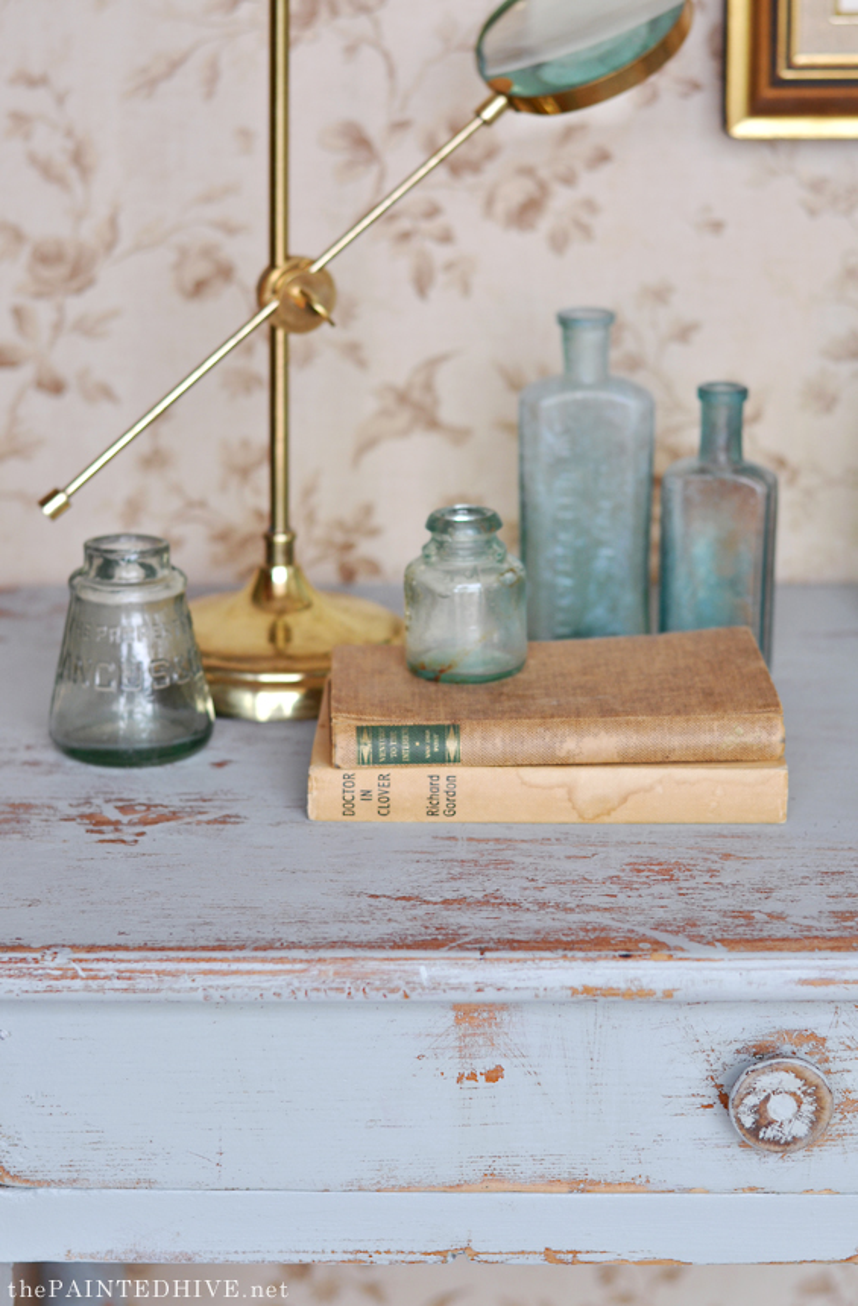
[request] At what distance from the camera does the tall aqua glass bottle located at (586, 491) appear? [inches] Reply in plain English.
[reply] The tall aqua glass bottle located at (586, 491) lies at roughly 35.1 in from the camera.
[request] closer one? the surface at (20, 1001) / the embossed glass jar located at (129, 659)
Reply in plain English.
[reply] The surface at (20, 1001) and the embossed glass jar located at (129, 659) differ in depth, and the closer of them is the surface at (20, 1001).
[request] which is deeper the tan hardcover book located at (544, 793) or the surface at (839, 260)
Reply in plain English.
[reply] Depth comparison of the tan hardcover book located at (544, 793) and the surface at (839, 260): the farther is the surface at (839, 260).
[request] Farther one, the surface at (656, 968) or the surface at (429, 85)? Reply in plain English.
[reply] As for the surface at (656, 968) and the surface at (429, 85), the farther away is the surface at (429, 85).
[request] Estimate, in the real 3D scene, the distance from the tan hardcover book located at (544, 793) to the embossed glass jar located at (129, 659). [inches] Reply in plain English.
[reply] The distance from the tan hardcover book located at (544, 793) to the embossed glass jar located at (129, 659) is 7.1 in.
